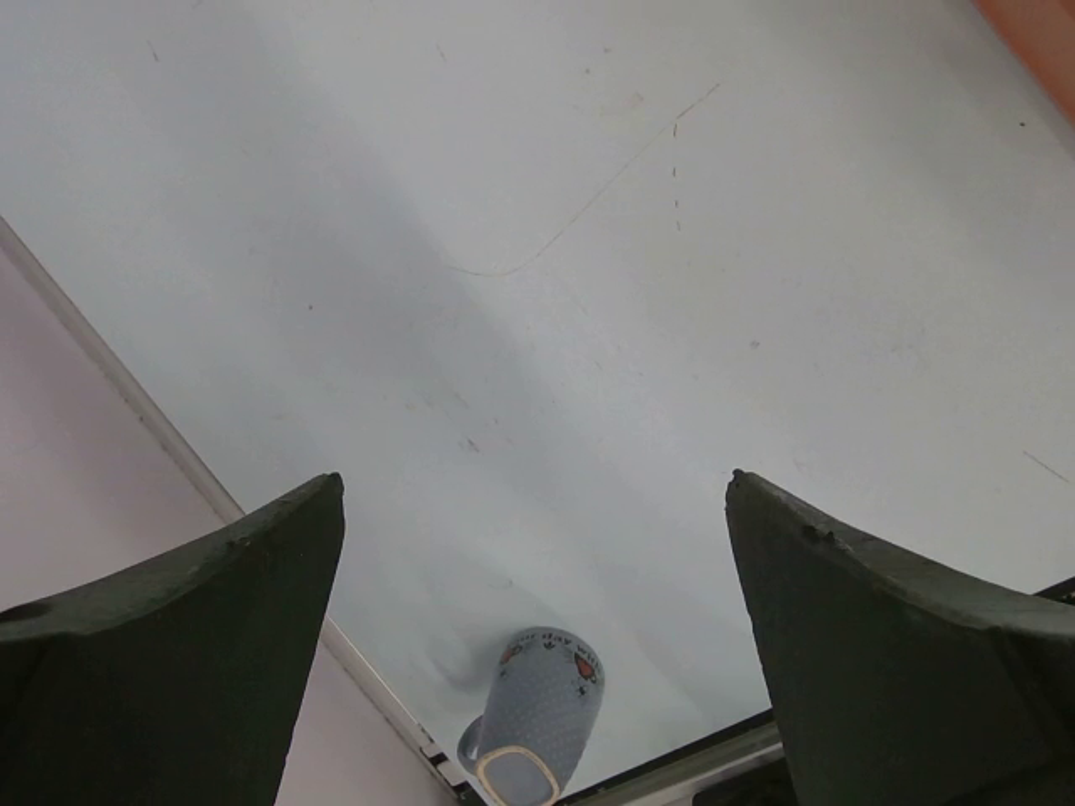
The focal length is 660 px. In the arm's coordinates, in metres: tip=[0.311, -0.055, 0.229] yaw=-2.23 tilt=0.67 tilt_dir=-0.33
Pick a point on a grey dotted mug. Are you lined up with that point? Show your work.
Grey dotted mug: at (524, 746)
Going straight down, the gripper lands at: (640, 341)
Gap right in the picture ≈ -0.046 m
Gap up in the picture ≈ -0.204 m
Picture right, in the arm's axes = (cos(yaw), sin(yaw)) = (cos(-2.23), sin(-2.23)) = (-0.612, -0.790)
Picture up, in the arm's axes = (-sin(yaw), cos(yaw)) = (0.790, -0.612)
Move = gap right × picture right + gap up × picture up = -0.046 × (-0.612, -0.790) + (-0.204) × (0.790, -0.612) = (-0.133, 0.161) m
New position = tip + move = (0.311, -0.055) + (-0.133, 0.161) = (0.178, 0.106) m
Distance to move = √((-0.133)² + 0.161²) = 0.209 m
Lined up (within 0.02 m)? 0.209 ≥ 0.02, so no
